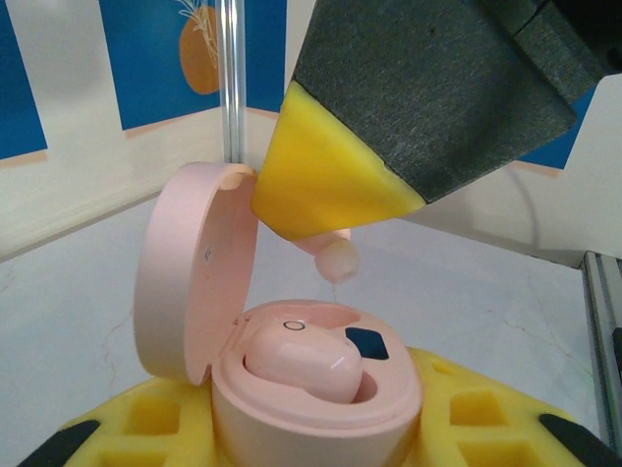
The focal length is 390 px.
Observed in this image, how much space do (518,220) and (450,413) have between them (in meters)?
0.70

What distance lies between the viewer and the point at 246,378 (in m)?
0.06

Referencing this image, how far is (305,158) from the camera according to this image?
0.08 m

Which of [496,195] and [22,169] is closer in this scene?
[22,169]

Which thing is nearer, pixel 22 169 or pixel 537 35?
pixel 537 35

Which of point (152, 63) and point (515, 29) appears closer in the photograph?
point (515, 29)

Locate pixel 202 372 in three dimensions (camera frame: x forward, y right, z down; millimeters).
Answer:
(65, -18, 23)

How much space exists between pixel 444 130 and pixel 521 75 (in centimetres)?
1.6

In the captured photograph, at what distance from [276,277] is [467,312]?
25.0cm

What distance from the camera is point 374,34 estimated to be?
66mm

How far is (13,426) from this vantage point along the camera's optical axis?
0.32 metres

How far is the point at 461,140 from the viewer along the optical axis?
0.07 metres

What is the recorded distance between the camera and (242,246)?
9.3 centimetres

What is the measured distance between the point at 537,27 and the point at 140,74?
0.70 metres

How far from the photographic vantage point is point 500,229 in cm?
69.5

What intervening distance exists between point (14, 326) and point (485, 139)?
1.672ft

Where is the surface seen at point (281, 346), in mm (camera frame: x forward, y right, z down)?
(66, -5, 19)

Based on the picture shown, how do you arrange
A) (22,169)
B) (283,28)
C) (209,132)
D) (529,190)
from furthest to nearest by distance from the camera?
(209,132) → (283,28) → (529,190) → (22,169)

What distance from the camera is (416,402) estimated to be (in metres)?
0.06

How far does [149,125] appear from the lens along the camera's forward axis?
0.69 m

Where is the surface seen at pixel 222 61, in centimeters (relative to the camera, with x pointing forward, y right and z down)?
(79.9, -18.4, -35.7)

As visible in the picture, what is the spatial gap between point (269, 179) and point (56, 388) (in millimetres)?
386

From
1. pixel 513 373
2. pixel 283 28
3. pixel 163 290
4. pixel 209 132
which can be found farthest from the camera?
pixel 209 132
